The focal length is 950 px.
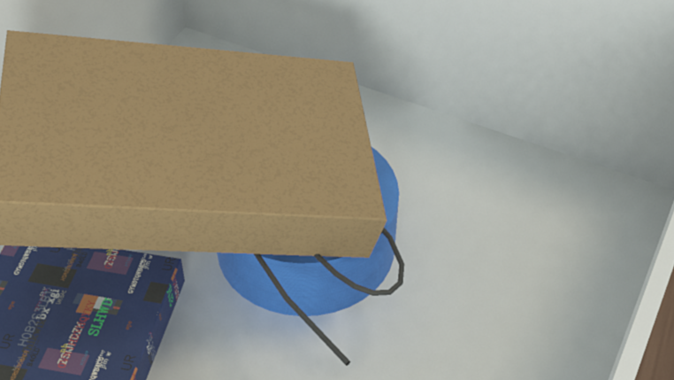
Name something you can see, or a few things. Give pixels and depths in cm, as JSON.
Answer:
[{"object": "box", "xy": [179, 151], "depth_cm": 48.9}]

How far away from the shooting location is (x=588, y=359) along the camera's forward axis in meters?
0.53

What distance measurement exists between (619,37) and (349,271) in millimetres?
216

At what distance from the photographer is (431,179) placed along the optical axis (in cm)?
63.1

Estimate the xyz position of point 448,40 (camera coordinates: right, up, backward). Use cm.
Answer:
(7.5, 10.0, -63.2)

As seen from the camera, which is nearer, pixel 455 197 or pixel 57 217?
pixel 57 217

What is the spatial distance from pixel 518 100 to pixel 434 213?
0.10 meters

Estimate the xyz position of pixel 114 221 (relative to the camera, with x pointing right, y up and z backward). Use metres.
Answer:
(-0.109, -0.015, -0.464)

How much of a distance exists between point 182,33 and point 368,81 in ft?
0.52

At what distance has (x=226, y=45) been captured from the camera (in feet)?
2.40

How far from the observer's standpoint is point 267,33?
70.8 centimetres

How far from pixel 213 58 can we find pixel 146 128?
0.07 metres

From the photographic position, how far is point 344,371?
526 mm

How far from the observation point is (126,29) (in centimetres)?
67.4

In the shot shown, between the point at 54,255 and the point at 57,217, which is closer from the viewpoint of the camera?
the point at 57,217

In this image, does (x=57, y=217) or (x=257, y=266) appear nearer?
(x=57, y=217)

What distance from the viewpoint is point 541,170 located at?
63.8 centimetres

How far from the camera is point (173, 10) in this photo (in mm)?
722
